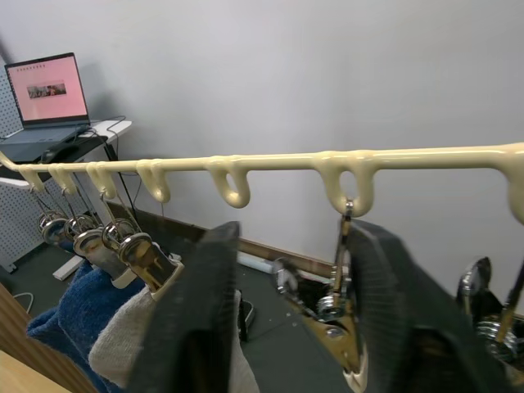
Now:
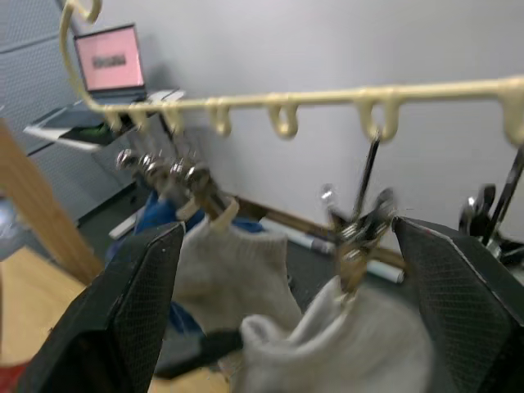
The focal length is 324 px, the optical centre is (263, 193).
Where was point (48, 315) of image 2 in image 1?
out of view
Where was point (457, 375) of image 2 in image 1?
on the gripper
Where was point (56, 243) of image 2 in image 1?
out of view
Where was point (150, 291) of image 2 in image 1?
on the gripper
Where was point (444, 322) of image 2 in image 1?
on the gripper
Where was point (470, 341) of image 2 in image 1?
on the gripper
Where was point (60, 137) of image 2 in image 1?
out of view
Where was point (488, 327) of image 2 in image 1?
on the gripper
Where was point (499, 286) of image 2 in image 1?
on the gripper
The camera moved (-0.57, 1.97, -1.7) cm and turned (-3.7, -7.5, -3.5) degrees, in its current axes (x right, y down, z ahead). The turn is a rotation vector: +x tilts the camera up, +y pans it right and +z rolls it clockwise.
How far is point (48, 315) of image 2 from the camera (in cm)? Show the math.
Match in image 1: out of view, so can't triangulate
Depth by eye ≈ 39.8 cm
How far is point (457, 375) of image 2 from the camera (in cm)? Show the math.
Match in image 1: it moves with the camera, so can't triangulate
Depth by eye ≈ 7.2 cm
